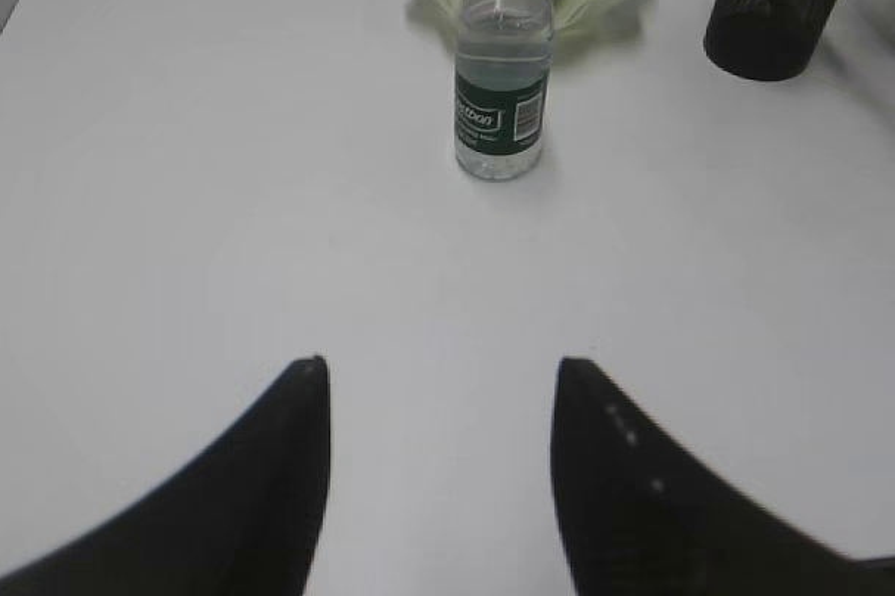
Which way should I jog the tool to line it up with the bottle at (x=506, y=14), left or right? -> right
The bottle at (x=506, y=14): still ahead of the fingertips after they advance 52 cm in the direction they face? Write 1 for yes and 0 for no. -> 0
